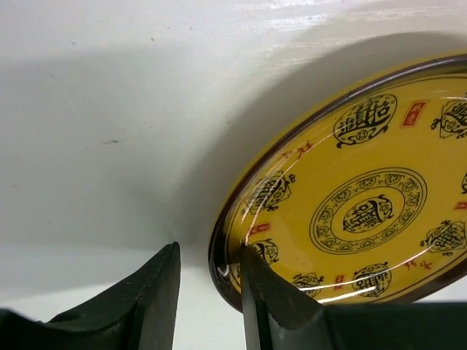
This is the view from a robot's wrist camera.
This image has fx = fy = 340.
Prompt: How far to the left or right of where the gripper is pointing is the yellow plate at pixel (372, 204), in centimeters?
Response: Around 6.6 centimeters right.

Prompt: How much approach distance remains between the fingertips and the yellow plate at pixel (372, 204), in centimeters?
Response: 0.7 centimeters from the fingertips.

